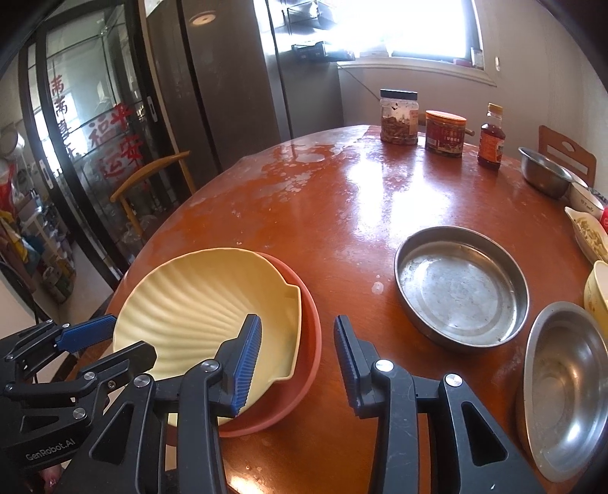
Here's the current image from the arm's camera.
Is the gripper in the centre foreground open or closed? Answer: It is open.
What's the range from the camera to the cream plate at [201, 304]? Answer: That's 18.7 cm.
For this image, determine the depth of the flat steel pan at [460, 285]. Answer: The depth is 18.0 cm.
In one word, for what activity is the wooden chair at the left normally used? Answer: Sitting
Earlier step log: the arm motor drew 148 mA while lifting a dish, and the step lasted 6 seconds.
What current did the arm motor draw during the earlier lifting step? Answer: The arm motor drew 148 mA during the lifting step.
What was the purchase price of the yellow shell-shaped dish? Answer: Cannot be determined from the photo.
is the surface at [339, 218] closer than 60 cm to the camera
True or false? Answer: true
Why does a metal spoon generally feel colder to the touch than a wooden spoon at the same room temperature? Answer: Metal conducts heat away from the skin more quickly than wood does.
